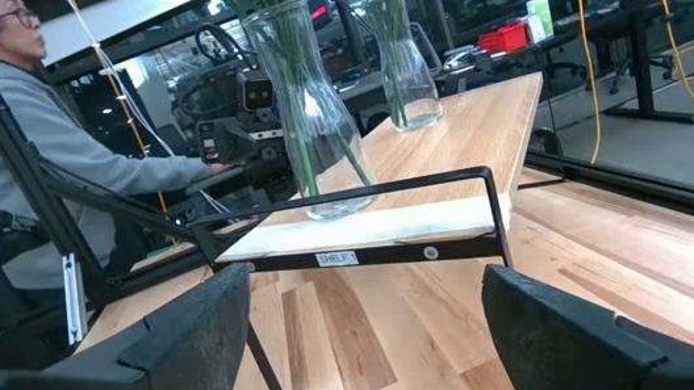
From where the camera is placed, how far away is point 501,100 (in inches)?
17.87

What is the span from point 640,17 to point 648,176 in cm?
268.4

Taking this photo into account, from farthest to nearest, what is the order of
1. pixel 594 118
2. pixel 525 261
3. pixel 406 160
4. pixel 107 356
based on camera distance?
pixel 594 118, pixel 525 261, pixel 406 160, pixel 107 356

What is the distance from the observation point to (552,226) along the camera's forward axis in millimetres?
472

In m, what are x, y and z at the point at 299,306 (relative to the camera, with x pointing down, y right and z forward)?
(0.132, -0.057, 0.498)

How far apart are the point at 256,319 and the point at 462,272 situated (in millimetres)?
244

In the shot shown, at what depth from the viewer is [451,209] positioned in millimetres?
237

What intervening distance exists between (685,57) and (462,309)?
4479 mm

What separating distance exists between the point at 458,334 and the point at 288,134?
0.22m

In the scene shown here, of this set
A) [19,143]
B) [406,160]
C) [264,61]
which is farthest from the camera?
[19,143]

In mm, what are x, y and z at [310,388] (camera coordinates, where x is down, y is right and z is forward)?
(167, -31, 361)

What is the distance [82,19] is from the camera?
3.26 metres

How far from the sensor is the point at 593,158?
2.60m

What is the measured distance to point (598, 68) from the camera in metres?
3.66

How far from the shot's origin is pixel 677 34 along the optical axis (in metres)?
3.92

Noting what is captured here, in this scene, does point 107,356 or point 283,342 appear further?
point 283,342

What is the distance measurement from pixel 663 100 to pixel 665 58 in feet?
2.01

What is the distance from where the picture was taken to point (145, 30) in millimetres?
3444

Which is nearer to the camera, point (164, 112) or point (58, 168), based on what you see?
point (58, 168)

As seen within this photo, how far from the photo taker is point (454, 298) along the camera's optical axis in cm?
41.3

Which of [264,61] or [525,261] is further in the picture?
[525,261]

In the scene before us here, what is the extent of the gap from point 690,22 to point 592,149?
7.624 ft

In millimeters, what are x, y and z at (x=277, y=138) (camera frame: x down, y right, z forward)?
(-78, -96, 593)
